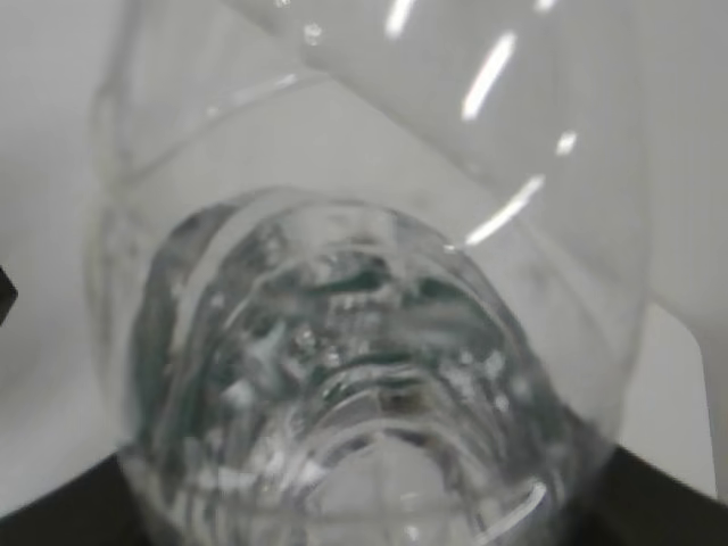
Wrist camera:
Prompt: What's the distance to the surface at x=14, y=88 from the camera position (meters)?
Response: Roughly 0.37 meters from the viewpoint.

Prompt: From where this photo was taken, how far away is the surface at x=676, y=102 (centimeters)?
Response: I'd estimate 45 centimeters.

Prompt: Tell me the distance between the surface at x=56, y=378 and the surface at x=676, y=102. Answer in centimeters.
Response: About 47 centimeters.

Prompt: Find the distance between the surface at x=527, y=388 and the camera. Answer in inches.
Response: That's 4 inches.

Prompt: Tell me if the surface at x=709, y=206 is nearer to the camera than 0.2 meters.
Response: no

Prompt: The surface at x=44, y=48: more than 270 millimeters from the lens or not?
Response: yes

